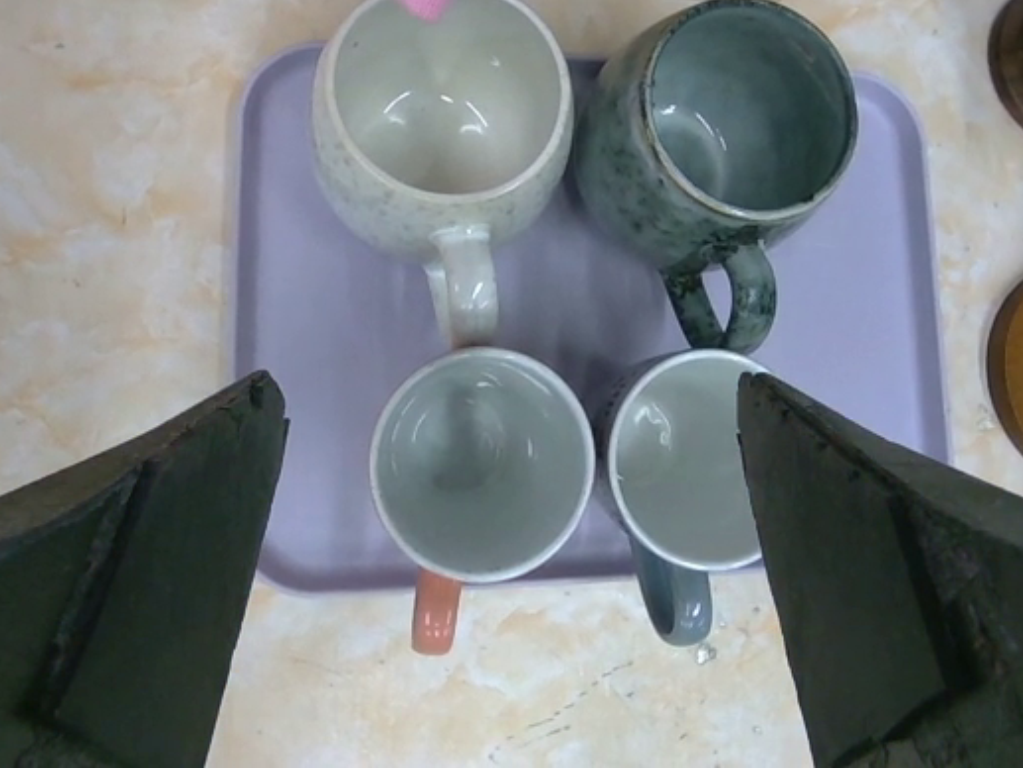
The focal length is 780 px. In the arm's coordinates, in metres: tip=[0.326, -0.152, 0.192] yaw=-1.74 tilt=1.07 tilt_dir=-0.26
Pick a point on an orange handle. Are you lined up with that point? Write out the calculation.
Orange handle: at (438, 598)
Spot straight below the gripper: (449, 420)
Error right in the picture: about -0.008 m
Error up in the picture: about -0.056 m
Picture right, in the arm's axes = (cos(yaw), sin(yaw)) = (cos(-1.74), sin(-1.74)) = (-0.168, -0.986)
Picture up, in the arm's axes = (-sin(yaw), cos(yaw)) = (0.986, -0.168)
Move = error right * picture right + error up * picture up = -0.008 * (-0.168, -0.986) + (-0.056) * (0.986, -0.168) = (-0.054, 0.017) m
Goal = tip + move = (0.326, -0.152) + (-0.054, 0.017) = (0.272, -0.135) m
Length of the move = sqrt((-0.054)^2 + 0.017^2) = 0.057 m
Lined up (within 0.02 m)? 0.057 >= 0.02, so no
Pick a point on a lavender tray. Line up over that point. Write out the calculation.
Lavender tray: at (335, 321)
Spot straight below the gripper: (449, 420)
Error right in the picture: about -0.047 m
Error up in the picture: about 0.040 m
Picture right, in the arm's axes = (cos(yaw), sin(yaw)) = (cos(-1.74), sin(-1.74)) = (-0.168, -0.986)
Picture up, in the arm's axes = (-sin(yaw), cos(yaw)) = (0.986, -0.168)
Move = error right * picture right + error up * picture up = -0.047 * (-0.168, -0.986) + 0.040 * (0.986, -0.168) = (0.047, 0.040) m
Goal = tip + move = (0.326, -0.152) + (0.047, 0.040) = (0.373, -0.112) m
Length of the move = sqrt(0.047^2 + 0.040^2) = 0.062 m
Lined up before the move (within 0.02 m)? 0.062 >= 0.02, so no
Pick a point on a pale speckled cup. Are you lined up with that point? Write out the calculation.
Pale speckled cup: at (442, 119)
Spot straight below the gripper: (449, 420)
Error right in the picture: about -0.006 m
Error up in the picture: about 0.125 m
Picture right, in the arm's axes = (cos(yaw), sin(yaw)) = (cos(-1.74), sin(-1.74)) = (-0.168, -0.986)
Picture up, in the arm's axes = (-sin(yaw), cos(yaw)) = (0.986, -0.168)
Move = error right * picture right + error up * picture up = -0.006 * (-0.168, -0.986) + 0.125 * (0.986, -0.168) = (0.124, -0.015) m
Goal = tip + move = (0.326, -0.152) + (0.124, -0.015) = (0.450, -0.167) m
Length of the move = sqrt(0.124^2 + (-0.015)^2) = 0.125 m
Lined up (within 0.02 m)? 0.125 >= 0.02, so no
